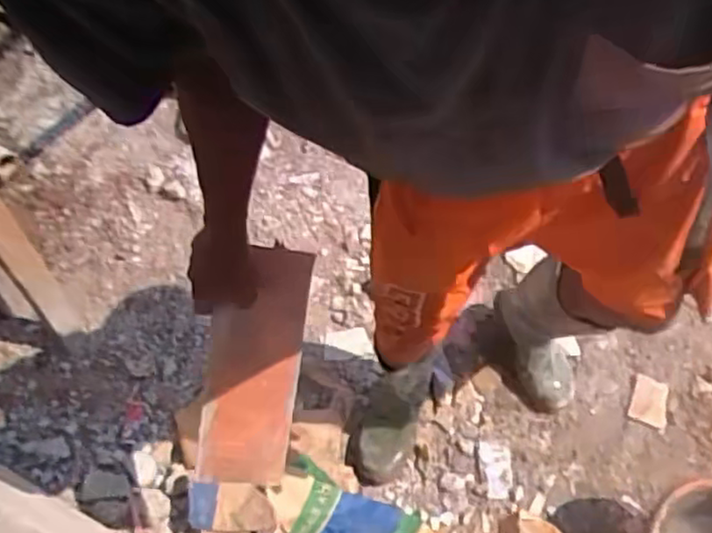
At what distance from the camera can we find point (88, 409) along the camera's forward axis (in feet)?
4.35

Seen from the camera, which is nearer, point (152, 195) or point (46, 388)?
point (46, 388)

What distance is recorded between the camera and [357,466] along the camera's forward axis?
1.28 meters

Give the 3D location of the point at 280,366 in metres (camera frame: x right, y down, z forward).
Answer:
(-0.092, 0.122, 0.817)

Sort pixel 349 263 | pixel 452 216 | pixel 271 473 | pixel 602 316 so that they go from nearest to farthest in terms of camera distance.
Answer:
1. pixel 452 216
2. pixel 271 473
3. pixel 602 316
4. pixel 349 263

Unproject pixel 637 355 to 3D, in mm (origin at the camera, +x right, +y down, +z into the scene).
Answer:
(576, 182, 1368)

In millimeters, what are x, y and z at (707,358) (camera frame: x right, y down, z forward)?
(714, 186, 1362)

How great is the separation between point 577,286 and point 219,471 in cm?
59.7

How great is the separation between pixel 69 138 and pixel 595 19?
1.44 metres

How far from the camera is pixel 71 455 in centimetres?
126.1

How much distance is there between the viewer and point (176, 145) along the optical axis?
1533mm

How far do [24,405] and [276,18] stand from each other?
124.0cm

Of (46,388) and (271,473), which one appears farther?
(46,388)

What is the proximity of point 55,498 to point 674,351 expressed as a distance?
4.006ft

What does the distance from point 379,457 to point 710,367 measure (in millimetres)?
695

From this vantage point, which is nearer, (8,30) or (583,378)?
(583,378)

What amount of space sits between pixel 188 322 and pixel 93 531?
0.43 metres

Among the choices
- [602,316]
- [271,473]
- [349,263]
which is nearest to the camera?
[271,473]

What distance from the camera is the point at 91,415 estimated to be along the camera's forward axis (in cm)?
131.7

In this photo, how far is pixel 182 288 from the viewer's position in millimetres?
1461

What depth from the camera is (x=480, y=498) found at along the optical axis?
1.26m

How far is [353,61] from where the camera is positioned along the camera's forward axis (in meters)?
0.30

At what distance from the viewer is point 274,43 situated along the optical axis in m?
0.31
